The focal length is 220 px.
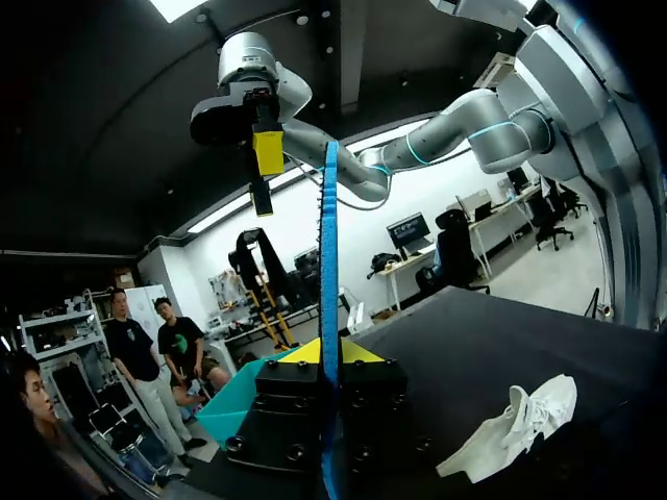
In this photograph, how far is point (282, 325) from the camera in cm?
241.3

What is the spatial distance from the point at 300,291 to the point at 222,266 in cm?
156.8

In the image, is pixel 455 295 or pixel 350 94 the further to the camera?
pixel 350 94

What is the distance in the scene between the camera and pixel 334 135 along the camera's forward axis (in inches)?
114.71

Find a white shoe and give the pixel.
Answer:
[513, 424]

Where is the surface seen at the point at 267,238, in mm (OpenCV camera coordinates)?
(-732, -195, 2422)

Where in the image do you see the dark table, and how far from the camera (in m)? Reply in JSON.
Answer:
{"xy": [458, 324], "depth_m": 0.613}

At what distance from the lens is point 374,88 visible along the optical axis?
8.835 feet

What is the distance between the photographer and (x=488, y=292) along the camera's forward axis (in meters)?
2.09

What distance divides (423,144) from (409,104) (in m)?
3.40

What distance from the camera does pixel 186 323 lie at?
1.91 metres

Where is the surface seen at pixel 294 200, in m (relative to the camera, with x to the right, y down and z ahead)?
(-0.575, -0.841, 3.281)

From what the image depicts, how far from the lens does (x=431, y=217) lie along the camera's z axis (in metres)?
3.18

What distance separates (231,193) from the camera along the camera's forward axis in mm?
2899

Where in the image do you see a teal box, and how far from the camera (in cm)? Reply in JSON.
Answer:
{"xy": [241, 404], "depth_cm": 56.1}

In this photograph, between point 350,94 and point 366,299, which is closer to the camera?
point 350,94

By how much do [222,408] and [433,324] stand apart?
2.501ft

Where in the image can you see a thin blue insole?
(328, 239)

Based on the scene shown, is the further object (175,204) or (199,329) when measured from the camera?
(175,204)

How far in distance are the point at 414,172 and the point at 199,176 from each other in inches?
136.37

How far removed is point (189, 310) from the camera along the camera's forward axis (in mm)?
2861
